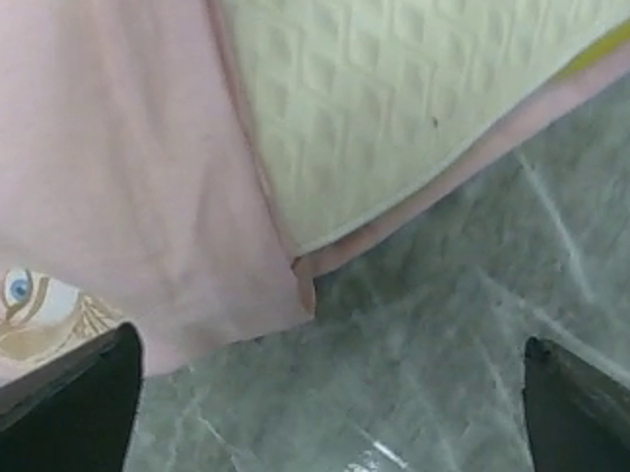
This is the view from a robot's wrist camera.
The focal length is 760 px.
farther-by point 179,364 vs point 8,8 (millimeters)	42
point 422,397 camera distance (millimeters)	287
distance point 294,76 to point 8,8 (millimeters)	75
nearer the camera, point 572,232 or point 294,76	point 294,76
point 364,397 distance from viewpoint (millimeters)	286
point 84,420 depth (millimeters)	123
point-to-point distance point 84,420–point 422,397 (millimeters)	185
